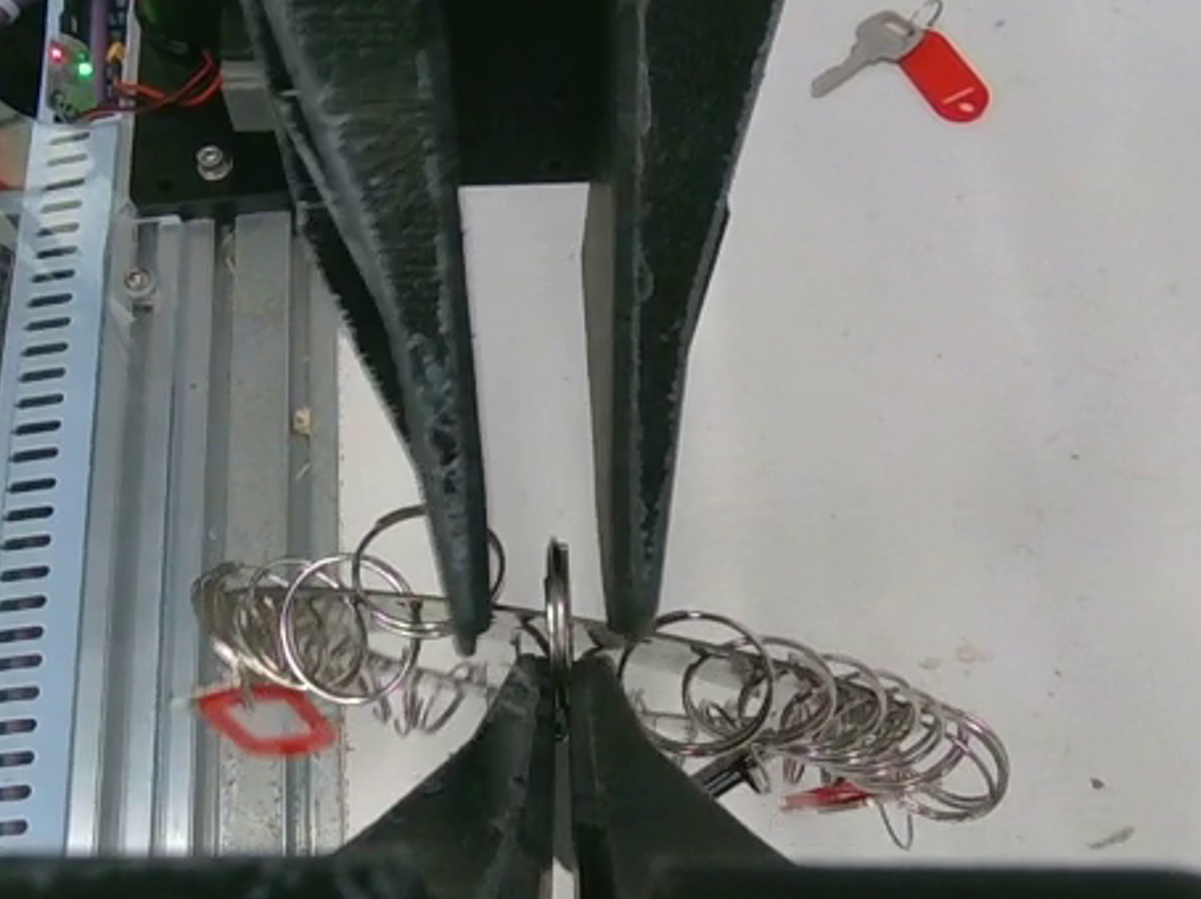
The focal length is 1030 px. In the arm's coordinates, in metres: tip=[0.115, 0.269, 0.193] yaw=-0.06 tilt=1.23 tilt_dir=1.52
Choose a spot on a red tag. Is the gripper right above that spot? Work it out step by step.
Red tag: at (937, 72)
Spot straight below the gripper: (596, 814)
Gap right in the image ≈ 0.137 m
Gap up in the image ≈ 0.285 m
Image right, in the arm's axes = (cos(yaw), sin(yaw)) = (cos(-0.06), sin(-0.06)) = (0.998, -0.060)
Image up, in the arm's axes = (-sin(yaw), cos(yaw)) = (0.060, 0.998)
Move = gap right × image right + gap up × image up = 0.137 × (0.998, -0.060) + 0.285 × (0.060, 0.998) = (0.154, 0.276) m
Target = tip + move = (0.115, 0.269) + (0.154, 0.276) = (0.269, 0.545) m
Distance to move = √(0.154² + 0.276²) = 0.316 m
Lined up (within 0.02 m)? 0.316 ≥ 0.02, so no
